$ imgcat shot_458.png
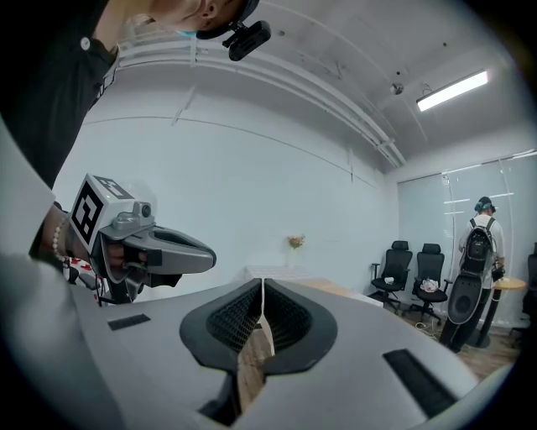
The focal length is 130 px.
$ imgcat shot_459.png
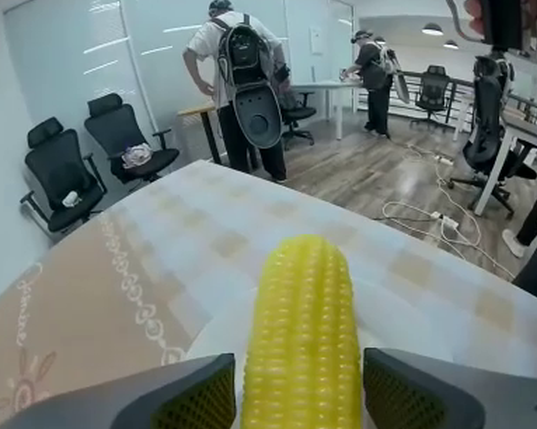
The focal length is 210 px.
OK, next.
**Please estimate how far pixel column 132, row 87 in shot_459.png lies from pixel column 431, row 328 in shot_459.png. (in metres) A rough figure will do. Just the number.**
2.7

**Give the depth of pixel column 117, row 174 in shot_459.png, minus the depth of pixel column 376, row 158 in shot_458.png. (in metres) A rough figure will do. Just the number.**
-0.3

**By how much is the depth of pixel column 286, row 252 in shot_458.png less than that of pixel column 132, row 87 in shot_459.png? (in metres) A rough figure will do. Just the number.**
0.6

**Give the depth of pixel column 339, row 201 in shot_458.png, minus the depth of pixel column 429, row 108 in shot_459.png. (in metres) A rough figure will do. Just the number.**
-1.5

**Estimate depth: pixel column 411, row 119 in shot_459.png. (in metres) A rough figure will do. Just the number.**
3.7

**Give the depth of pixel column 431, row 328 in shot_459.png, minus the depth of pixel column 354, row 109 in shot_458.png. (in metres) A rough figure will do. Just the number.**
-1.0

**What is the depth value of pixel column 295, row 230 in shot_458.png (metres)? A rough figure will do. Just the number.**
1.3

